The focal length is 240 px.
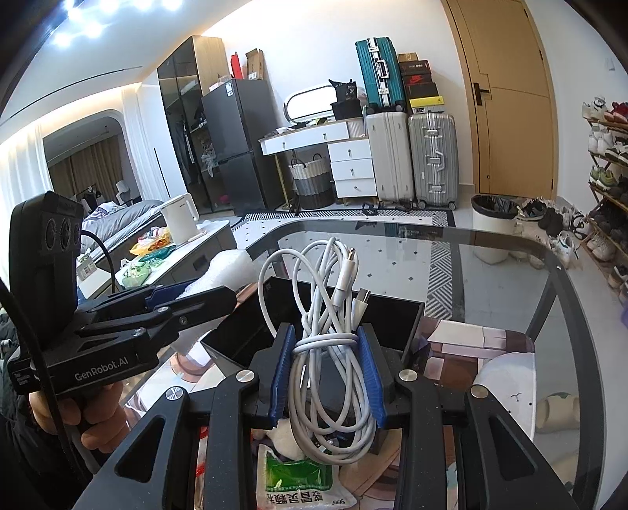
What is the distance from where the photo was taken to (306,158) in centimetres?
229.0

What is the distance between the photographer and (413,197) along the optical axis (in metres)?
1.742

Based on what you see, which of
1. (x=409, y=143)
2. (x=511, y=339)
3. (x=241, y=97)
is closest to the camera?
(x=511, y=339)

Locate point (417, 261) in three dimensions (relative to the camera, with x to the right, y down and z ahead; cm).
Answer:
(17.5, -2.0, 43.5)

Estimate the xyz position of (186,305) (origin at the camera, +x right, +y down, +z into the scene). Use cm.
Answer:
(-8.2, 2.0, 12.5)

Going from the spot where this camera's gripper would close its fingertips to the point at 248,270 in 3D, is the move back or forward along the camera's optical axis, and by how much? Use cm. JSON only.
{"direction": "forward", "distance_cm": 4.6}

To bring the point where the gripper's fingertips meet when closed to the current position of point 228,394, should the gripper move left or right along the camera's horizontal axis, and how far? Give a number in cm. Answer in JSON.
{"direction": "left", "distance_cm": 3.3}

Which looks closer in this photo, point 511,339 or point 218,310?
point 218,310

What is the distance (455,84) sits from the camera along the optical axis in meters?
1.375

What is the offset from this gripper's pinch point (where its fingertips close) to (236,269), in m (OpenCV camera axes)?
(-0.067, -0.038, 0.041)

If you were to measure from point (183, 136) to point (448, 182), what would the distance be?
2.900 meters

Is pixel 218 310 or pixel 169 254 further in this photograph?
pixel 169 254

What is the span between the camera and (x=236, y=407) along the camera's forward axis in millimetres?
62

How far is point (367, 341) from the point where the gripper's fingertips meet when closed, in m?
0.033

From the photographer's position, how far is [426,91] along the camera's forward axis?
1.291m

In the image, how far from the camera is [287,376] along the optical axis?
94 mm

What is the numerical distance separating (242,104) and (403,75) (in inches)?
56.77

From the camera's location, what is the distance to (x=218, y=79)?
1.768m

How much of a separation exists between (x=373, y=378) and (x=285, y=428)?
141mm

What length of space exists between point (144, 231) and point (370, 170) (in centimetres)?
181.8

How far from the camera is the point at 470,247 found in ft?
1.423

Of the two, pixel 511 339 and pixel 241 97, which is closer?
pixel 511 339

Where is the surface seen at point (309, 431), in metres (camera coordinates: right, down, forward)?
(-0.007, 0.070, 0.089)

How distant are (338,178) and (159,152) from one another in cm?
260.7

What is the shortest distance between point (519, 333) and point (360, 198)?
1.904 meters

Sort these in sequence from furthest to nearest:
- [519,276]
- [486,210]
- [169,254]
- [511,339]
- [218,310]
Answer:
[169,254]
[486,210]
[519,276]
[511,339]
[218,310]

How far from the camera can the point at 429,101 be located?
1.313 meters
